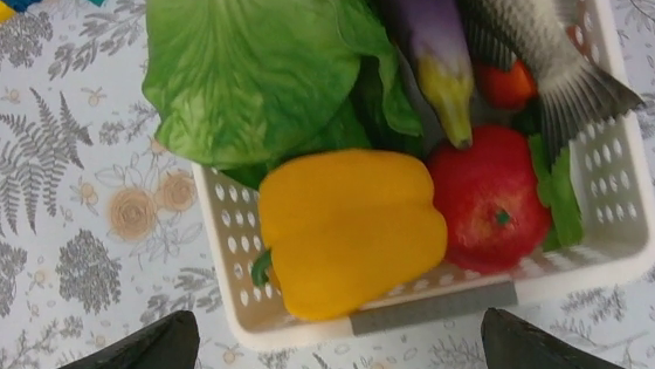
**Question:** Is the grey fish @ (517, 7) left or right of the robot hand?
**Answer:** right

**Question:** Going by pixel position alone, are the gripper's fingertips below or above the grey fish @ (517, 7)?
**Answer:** below

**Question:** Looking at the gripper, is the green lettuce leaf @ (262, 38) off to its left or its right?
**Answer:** left

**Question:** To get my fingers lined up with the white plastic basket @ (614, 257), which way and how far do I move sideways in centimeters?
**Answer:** 12.3 to the right

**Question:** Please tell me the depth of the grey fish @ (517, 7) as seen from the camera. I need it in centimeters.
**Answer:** 23.6

